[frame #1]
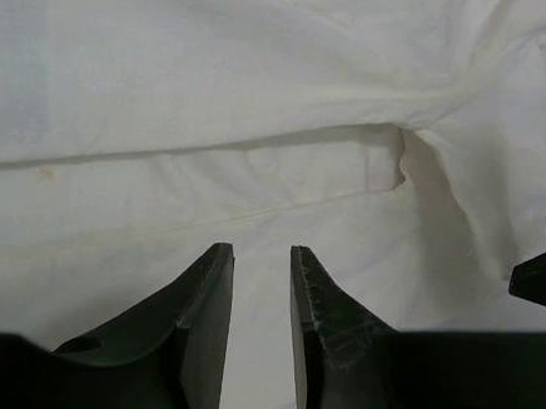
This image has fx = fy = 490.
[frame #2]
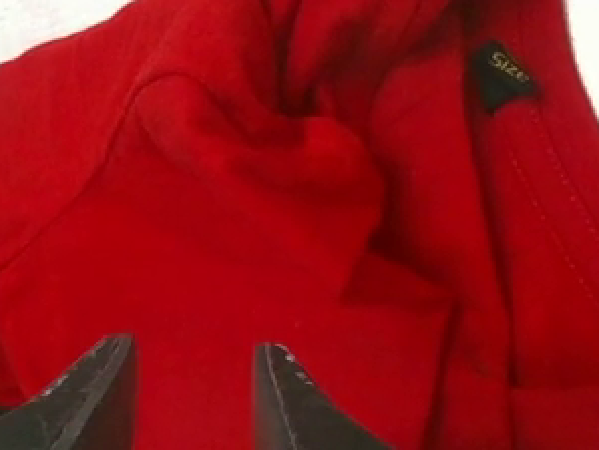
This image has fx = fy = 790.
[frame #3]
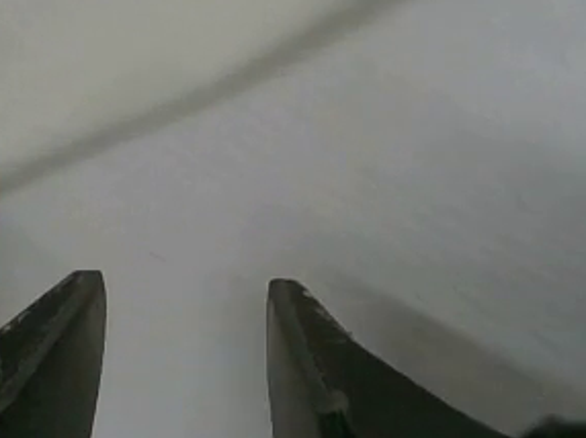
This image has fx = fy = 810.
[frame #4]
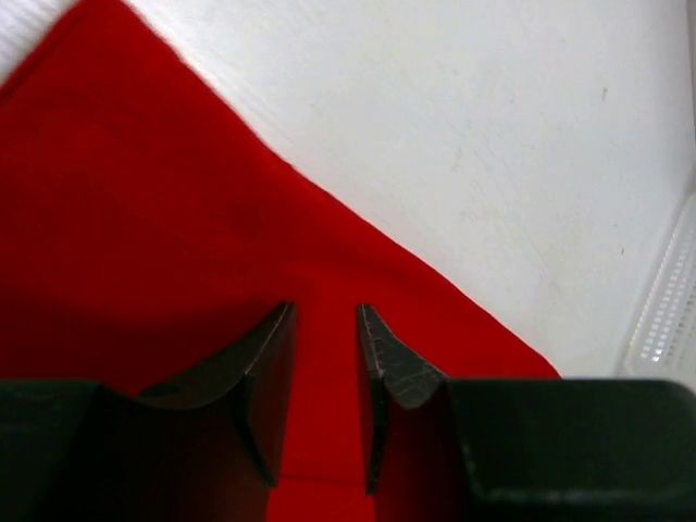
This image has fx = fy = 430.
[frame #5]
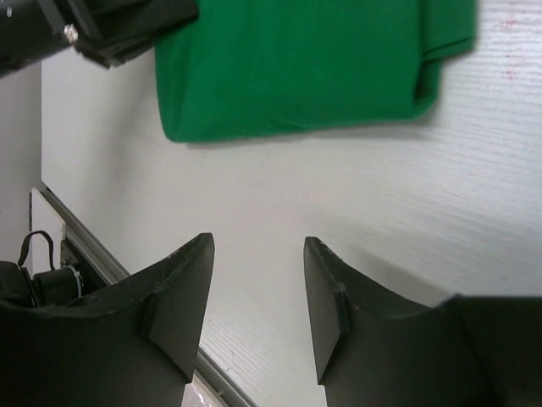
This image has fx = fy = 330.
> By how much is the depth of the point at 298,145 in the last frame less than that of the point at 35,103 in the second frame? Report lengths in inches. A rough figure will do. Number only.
4
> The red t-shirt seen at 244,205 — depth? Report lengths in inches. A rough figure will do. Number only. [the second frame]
8
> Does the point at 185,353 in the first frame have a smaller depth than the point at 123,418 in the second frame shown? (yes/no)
Yes
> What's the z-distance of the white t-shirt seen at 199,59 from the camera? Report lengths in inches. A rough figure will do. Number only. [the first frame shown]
9
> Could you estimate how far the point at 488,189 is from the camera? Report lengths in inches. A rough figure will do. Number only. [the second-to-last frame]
10
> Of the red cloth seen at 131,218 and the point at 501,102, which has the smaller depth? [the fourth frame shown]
red cloth seen at 131,218
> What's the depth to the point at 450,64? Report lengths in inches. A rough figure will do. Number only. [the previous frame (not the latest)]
8
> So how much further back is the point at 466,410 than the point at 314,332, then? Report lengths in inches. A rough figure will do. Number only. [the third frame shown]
3
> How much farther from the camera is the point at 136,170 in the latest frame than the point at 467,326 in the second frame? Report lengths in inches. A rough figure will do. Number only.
7
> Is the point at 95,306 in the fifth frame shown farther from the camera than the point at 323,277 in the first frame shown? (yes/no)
No
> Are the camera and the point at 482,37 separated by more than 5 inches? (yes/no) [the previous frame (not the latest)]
Yes
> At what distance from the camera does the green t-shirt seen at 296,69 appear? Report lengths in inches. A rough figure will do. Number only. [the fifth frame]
8
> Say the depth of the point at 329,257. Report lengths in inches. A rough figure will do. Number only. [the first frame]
11
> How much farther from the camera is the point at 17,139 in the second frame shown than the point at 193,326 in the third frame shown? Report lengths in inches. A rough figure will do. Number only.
4
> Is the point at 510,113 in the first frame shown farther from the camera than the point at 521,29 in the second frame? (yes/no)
Yes
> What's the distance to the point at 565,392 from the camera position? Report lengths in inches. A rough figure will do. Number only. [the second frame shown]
7
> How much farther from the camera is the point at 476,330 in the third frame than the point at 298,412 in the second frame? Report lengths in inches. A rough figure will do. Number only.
3
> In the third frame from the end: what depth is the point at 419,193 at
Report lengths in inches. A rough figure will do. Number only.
8
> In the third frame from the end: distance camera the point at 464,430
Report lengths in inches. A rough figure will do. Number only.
3
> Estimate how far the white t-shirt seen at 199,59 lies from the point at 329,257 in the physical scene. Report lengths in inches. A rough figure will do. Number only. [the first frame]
5
